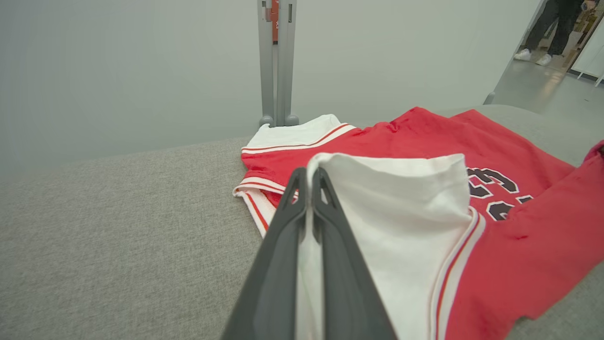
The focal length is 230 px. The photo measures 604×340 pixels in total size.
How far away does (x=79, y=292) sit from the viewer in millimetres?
140

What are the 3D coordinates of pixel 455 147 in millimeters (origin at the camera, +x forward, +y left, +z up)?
(306, -208, 21)

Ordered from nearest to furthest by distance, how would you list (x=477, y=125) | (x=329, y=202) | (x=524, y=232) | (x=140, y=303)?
(x=329, y=202) → (x=140, y=303) → (x=524, y=232) → (x=477, y=125)

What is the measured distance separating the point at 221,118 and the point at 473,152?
1.753 ft

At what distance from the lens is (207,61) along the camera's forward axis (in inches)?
19.82

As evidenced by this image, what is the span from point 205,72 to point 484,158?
0.541m

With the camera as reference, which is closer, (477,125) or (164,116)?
(477,125)

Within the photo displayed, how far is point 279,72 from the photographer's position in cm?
57.3

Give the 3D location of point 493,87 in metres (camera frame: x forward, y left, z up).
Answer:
(0.945, -0.811, 0.316)

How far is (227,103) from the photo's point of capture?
57.6 centimetres

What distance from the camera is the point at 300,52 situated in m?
0.558

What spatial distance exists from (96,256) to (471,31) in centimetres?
102.0

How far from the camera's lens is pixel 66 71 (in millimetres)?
418

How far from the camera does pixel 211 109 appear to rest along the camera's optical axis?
0.571m

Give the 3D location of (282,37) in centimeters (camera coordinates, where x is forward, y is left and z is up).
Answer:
(52.6, 4.2, 28.8)

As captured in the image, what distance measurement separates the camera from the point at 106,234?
17.5 centimetres

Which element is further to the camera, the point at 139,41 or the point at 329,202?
the point at 139,41

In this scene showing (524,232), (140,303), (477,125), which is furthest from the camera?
(477,125)

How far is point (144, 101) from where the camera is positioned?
19.81 inches

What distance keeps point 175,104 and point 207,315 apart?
0.513 m

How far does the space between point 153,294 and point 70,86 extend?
0.519 meters

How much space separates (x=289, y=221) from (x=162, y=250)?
0.468 feet

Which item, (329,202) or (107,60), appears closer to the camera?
(329,202)
